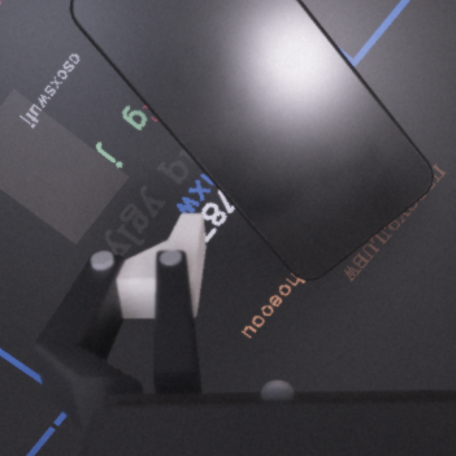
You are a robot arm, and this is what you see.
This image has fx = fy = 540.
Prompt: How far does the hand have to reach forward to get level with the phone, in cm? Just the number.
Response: 8.1

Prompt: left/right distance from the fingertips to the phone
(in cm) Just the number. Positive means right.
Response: -2.2

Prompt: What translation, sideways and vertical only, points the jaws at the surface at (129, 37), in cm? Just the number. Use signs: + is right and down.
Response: [-6.8, -2.8]

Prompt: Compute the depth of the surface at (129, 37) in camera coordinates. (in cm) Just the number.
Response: 20.3

